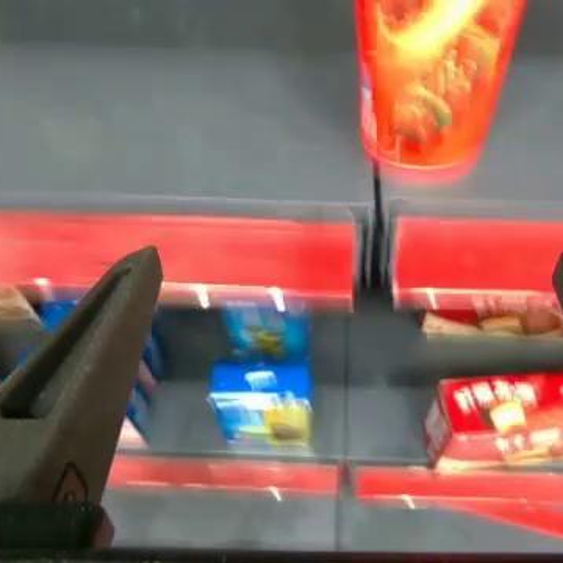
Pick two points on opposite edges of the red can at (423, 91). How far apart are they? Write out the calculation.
Real span: about 6.2 cm
Edges: (362, 91), (499, 91)
Apparent span = 499 - 362 = 137 px
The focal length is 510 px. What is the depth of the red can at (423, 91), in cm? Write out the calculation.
Distance from the camera = focal length * real span / apparent span = 510 * 6.2 / 137 = 23.1 cm
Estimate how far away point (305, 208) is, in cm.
24.6
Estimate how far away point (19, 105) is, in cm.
29.3
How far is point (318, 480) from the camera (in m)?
0.580
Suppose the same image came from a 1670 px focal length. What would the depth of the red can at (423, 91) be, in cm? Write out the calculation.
Distance from the camera = focal length * real span / apparent span = 1670 * 6.2 / 137 = 75.6 cm
